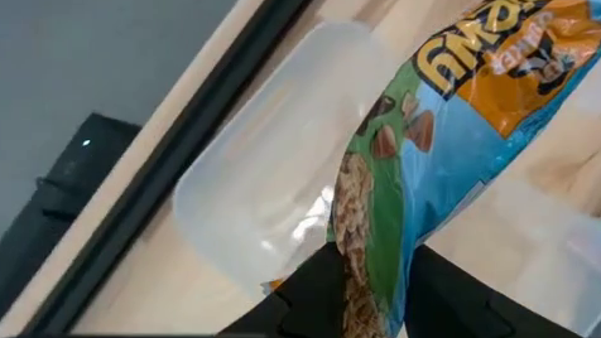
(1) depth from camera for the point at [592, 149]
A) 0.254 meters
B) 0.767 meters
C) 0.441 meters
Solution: A) 0.254 meters
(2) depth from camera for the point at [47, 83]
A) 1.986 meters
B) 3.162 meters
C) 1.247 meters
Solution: C) 1.247 meters
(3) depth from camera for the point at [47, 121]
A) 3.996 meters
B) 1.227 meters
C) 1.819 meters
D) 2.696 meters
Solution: B) 1.227 meters
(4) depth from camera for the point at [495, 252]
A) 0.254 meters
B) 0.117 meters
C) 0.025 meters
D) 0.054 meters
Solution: A) 0.254 meters
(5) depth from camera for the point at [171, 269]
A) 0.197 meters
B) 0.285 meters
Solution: B) 0.285 meters
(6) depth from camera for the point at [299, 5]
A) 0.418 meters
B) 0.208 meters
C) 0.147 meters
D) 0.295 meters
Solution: D) 0.295 meters
